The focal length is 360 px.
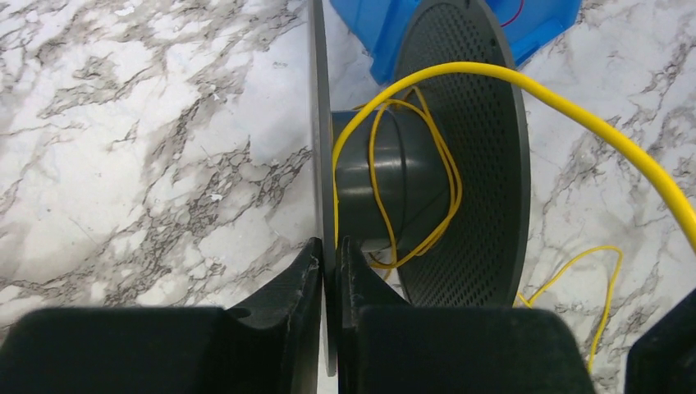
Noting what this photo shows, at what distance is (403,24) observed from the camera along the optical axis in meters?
0.238

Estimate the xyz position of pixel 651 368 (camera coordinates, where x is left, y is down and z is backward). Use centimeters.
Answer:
(-4.9, 2.7, -5.7)

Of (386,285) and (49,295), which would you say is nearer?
(386,285)

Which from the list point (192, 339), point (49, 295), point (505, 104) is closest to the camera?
point (192, 339)

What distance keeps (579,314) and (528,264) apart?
2.57 inches

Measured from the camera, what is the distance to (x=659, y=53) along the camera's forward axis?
0.373 m

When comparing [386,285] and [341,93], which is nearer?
[386,285]

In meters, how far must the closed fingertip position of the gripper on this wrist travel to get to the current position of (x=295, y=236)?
0.152

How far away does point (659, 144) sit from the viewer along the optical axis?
14.09 inches

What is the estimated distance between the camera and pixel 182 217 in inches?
11.22

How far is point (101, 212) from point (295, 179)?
0.154m

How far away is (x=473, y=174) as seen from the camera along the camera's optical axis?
146 millimetres

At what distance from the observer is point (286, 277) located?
0.326 ft

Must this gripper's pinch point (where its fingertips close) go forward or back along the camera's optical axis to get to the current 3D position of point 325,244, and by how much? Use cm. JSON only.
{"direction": "back", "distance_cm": 3.6}

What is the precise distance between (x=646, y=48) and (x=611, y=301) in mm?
267

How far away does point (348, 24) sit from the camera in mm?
322

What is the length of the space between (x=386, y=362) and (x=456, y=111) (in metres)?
0.146

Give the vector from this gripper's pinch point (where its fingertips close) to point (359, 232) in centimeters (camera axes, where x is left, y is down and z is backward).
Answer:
(-1.1, -0.4, -1.5)

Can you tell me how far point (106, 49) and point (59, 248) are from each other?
16.6 cm

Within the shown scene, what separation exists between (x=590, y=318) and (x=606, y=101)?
8.46 inches

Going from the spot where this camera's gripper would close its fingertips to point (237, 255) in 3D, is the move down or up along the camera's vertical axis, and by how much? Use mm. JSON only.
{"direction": "down", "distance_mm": 25}

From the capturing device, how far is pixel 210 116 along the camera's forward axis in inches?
11.76

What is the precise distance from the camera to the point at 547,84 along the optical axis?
0.349m

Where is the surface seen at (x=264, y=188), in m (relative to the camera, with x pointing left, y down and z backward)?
(0.072, -0.011, -0.297)

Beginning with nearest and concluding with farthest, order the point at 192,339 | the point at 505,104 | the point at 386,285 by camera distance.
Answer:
the point at 192,339, the point at 386,285, the point at 505,104

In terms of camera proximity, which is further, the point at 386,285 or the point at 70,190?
the point at 70,190

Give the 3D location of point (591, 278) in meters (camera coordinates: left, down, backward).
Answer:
(-0.224, 0.072, -0.328)
